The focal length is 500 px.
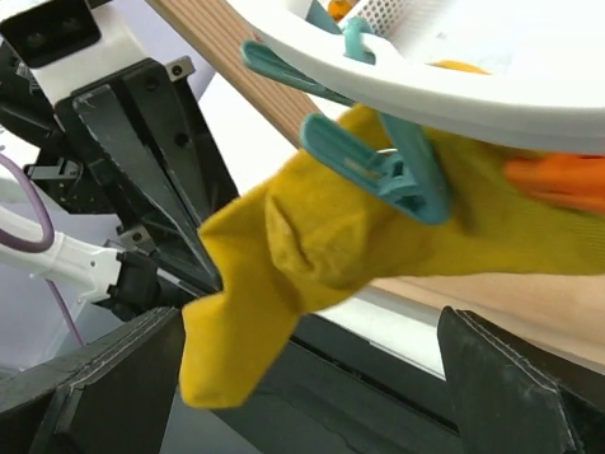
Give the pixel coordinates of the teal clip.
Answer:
(384, 168)

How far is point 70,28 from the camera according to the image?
250 mm

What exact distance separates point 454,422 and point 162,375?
44.0 cm

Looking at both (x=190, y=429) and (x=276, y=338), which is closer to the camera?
(x=276, y=338)

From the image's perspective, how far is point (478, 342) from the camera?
4.49 inches

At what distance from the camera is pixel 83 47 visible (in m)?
0.26

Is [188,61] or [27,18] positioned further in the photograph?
[188,61]

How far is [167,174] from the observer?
0.878 ft

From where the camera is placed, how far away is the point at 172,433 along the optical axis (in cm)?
68.3

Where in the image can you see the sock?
(416, 232)

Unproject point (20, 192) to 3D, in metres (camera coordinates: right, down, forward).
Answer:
(-0.239, -0.029, 0.428)

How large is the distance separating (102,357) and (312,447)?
51.7cm

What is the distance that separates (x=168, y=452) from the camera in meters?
0.67

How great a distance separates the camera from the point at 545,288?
49.1 centimetres

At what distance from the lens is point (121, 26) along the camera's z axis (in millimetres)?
268

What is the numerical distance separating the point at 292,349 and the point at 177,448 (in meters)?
0.22

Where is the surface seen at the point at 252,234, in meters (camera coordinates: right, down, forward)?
(-0.023, 0.004, 0.231)

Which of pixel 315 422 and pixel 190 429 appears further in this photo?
pixel 190 429

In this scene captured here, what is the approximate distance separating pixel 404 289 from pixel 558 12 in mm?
413
